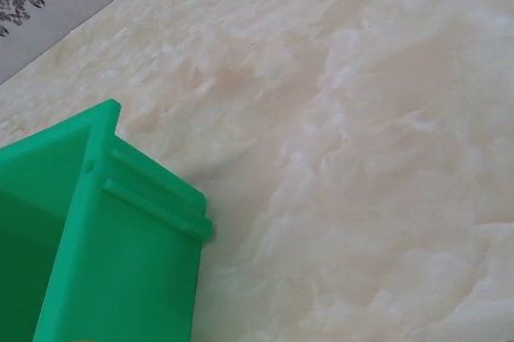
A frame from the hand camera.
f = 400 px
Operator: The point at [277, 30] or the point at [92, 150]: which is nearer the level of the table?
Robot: the point at [277, 30]
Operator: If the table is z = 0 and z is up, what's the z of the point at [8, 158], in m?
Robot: approx. 0.080 metres
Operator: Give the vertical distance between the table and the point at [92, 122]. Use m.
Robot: approx. 0.078 metres
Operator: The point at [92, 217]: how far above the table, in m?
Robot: approx. 0.076 metres
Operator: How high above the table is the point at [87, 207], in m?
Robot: approx. 0.078 metres
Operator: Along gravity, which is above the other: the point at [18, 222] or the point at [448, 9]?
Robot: the point at [18, 222]
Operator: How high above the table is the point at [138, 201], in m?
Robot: approx. 0.053 metres
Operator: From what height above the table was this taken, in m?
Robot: approx. 0.160 metres
